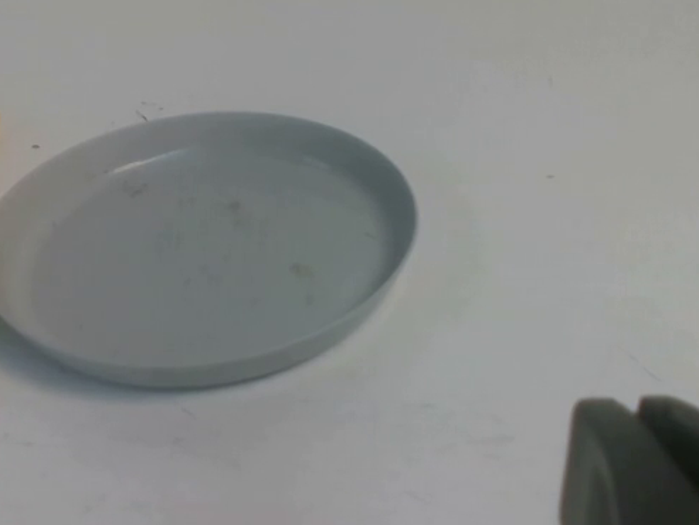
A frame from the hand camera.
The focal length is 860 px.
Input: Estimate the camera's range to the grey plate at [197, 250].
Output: 15.5 in from the camera.
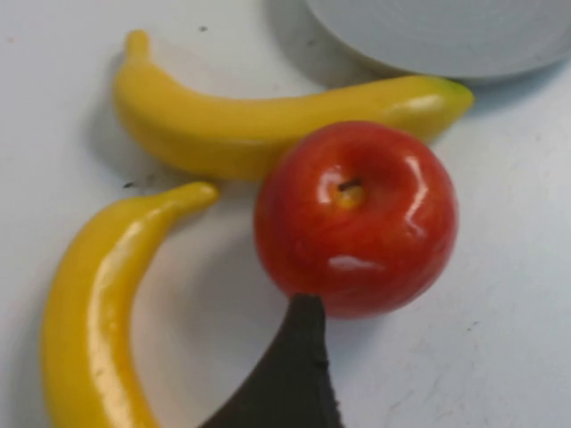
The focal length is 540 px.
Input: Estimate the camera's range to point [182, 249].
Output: 10.4 in from the camera.
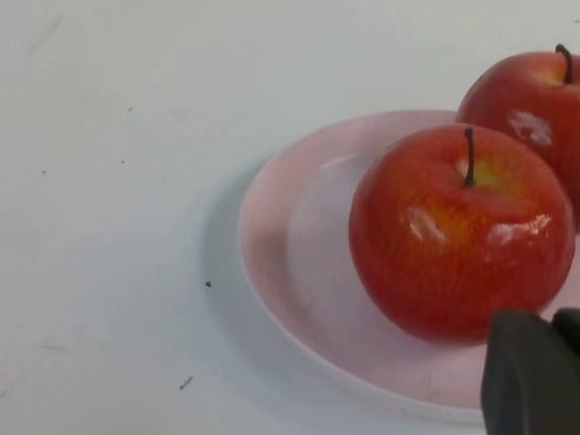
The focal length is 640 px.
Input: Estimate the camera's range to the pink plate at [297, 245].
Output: 11.5 in from the camera.
